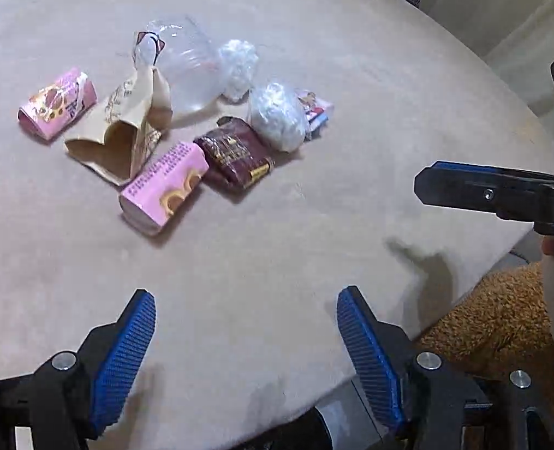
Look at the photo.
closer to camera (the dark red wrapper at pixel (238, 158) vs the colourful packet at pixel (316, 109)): The dark red wrapper.
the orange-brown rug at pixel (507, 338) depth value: 261mm.
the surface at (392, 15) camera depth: 716mm.
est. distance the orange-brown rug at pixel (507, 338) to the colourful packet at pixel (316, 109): 293mm.
